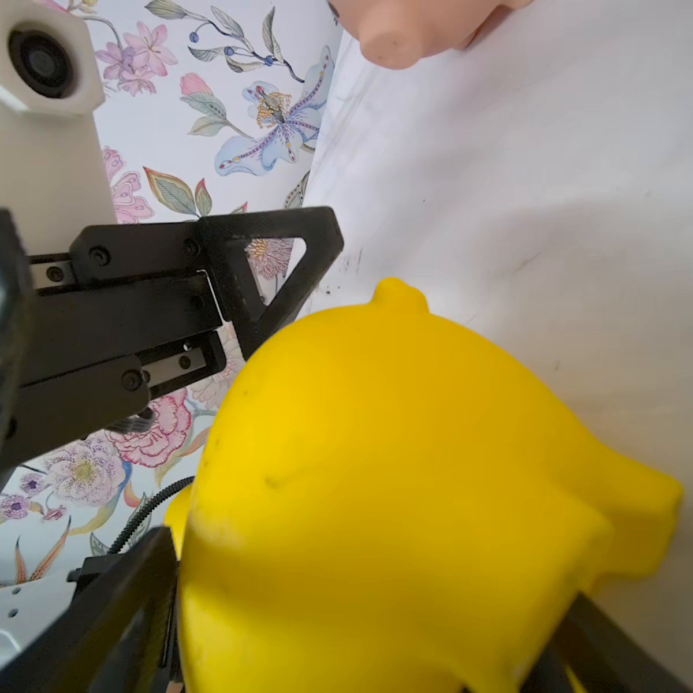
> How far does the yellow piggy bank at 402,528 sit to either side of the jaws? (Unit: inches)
0.5 inches right
